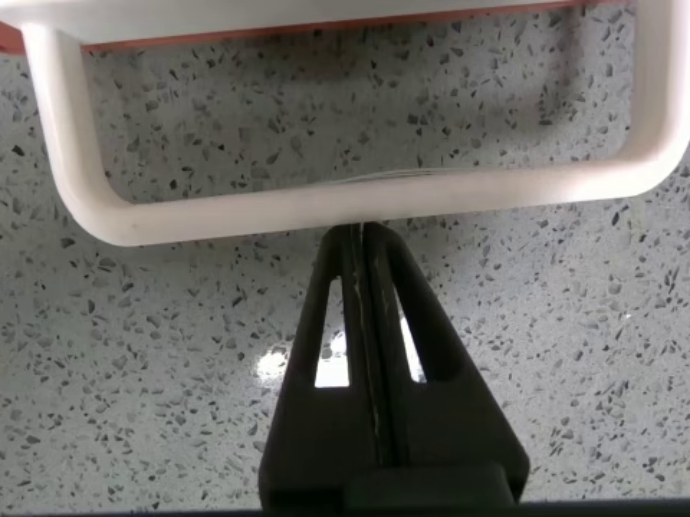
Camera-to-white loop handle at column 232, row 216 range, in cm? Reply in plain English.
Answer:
About 10 cm.
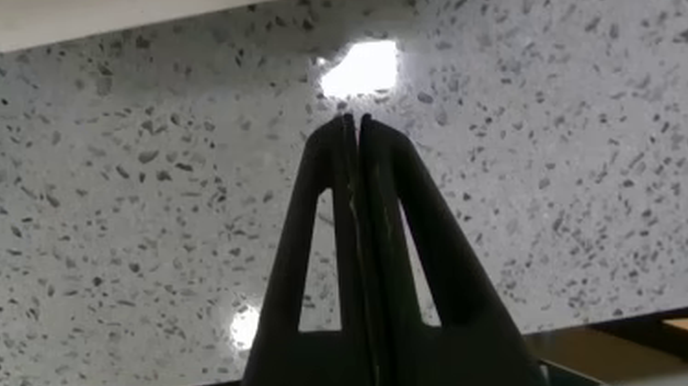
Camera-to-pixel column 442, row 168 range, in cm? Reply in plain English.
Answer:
About 17 cm.
